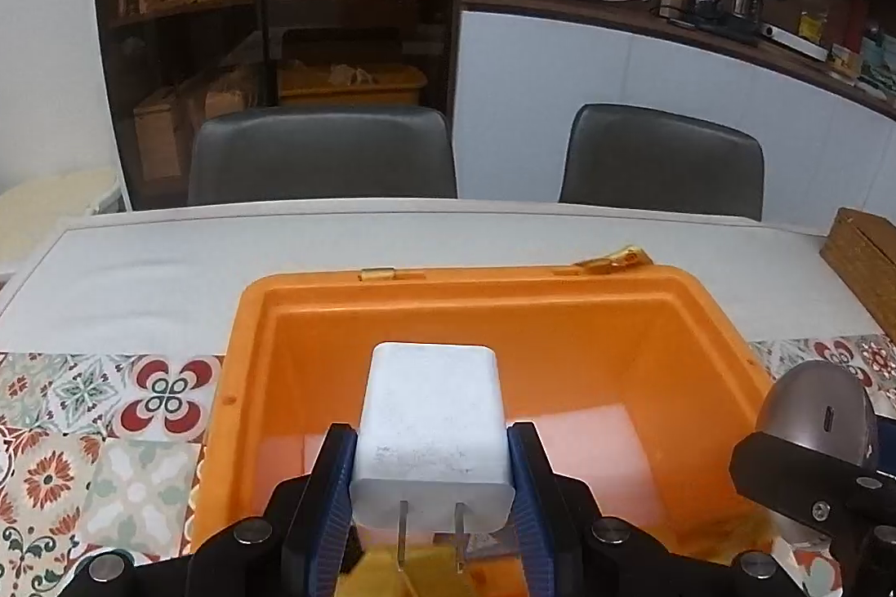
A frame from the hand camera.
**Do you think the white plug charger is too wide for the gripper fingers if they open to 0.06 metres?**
No.

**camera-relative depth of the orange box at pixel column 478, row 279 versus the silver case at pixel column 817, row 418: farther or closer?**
Farther.

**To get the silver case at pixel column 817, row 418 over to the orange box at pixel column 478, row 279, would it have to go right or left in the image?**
Left.

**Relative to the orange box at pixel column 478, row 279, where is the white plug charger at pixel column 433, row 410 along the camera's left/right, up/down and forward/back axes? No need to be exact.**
0.03 metres to the left; 0.04 metres down; 0.18 metres back.

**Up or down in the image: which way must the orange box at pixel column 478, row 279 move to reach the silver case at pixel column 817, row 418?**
Down.

